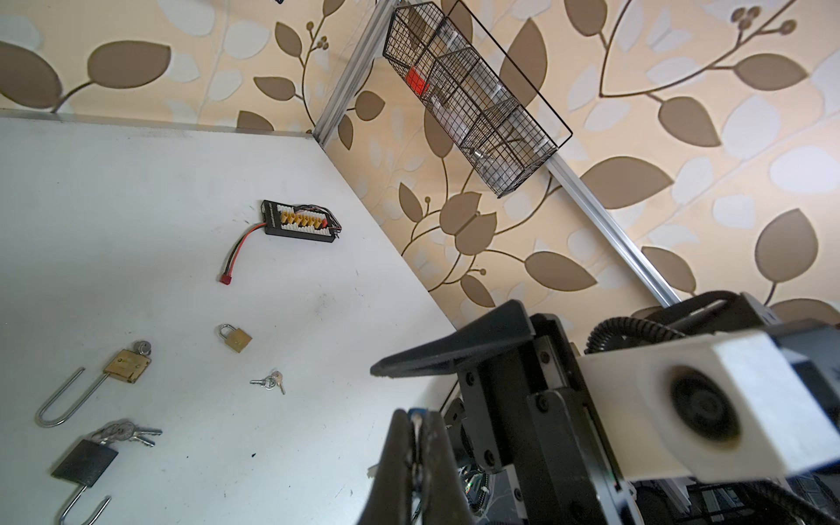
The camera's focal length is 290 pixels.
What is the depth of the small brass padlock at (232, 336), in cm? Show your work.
Real size ~ 4.8 cm
Edge pixels: (218, 325), (245, 346)
Apparent size = sqrt((245 - 218)**2 + (346 - 325)**2) = 34 px
Depth = focal length * real size / apparent size = 290 * 4.8 / 34 = 40.9 cm
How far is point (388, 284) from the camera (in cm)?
69.0
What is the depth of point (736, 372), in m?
0.080
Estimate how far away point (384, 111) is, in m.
0.782
